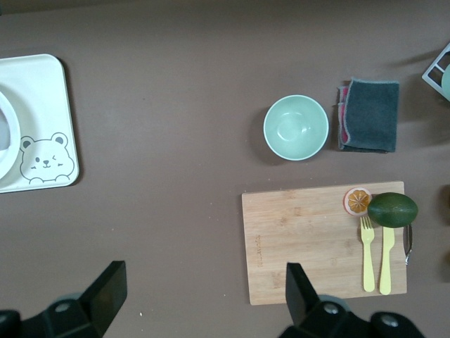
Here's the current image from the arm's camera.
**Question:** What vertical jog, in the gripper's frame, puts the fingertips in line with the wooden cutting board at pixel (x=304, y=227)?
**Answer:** down by 0.101 metres

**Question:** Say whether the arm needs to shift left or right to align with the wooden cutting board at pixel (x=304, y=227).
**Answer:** right

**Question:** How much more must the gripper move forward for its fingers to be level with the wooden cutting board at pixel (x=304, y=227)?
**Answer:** around 0.379 metres

